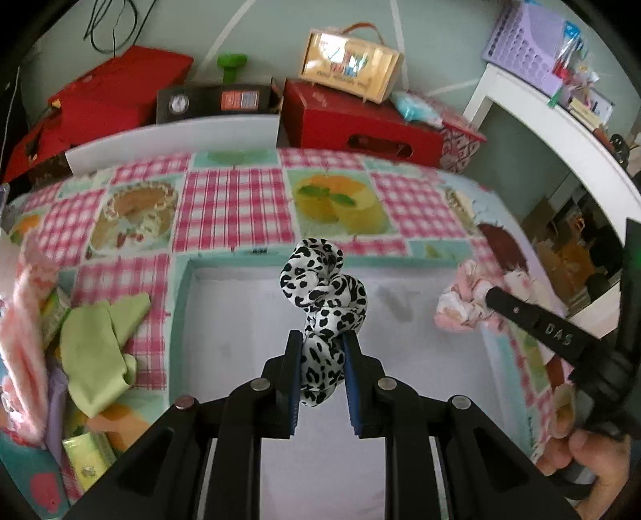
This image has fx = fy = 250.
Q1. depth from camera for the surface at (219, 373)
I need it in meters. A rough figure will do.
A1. About 0.16 meters.

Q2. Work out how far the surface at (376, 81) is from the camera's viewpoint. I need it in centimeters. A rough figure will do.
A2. Estimated at 38 centimeters.

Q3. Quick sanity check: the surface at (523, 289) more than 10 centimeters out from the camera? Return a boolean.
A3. True

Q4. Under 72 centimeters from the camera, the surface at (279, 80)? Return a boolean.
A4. True

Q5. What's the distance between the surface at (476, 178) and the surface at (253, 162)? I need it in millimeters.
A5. Close to 1004 millimeters.

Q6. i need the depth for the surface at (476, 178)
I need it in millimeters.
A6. Around 858 millimeters.

